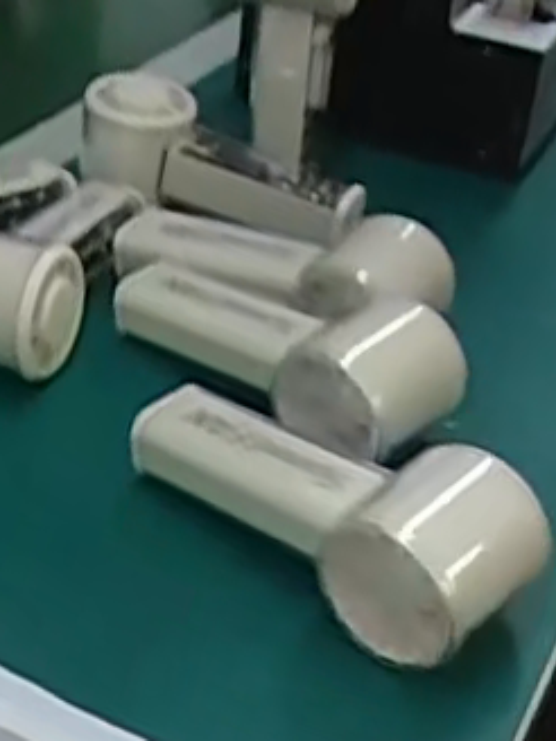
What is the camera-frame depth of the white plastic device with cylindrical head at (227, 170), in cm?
68.5
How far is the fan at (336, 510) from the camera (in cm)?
46.9
